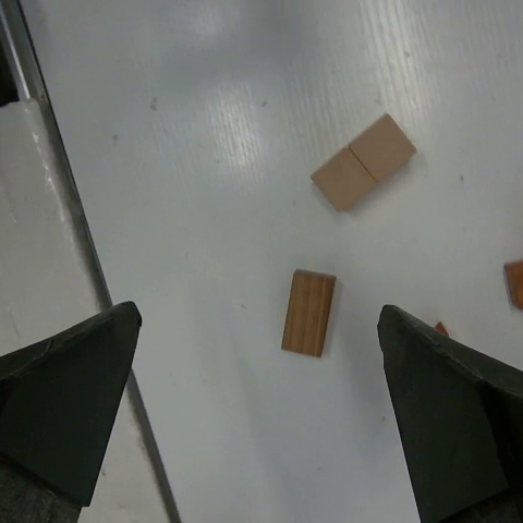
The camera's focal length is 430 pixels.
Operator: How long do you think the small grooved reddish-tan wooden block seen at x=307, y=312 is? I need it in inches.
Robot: 2.4 inches
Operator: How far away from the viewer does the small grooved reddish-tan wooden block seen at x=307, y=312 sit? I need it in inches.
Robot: 12.1 inches
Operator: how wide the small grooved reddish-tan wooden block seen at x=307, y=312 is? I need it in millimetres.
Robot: 29 millimetres
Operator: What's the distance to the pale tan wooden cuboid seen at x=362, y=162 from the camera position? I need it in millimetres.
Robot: 265 millimetres
